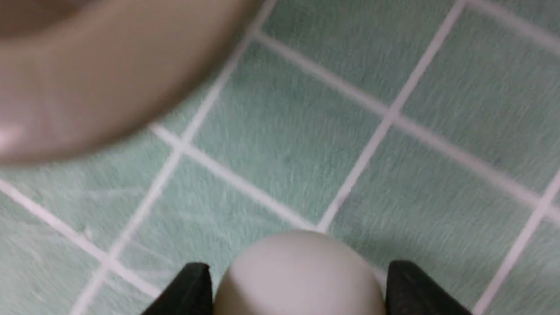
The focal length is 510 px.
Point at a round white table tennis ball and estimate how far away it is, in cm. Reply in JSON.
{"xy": [299, 308], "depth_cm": 9.9}
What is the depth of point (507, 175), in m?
0.135
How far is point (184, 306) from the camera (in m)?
0.094
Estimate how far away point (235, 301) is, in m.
0.105
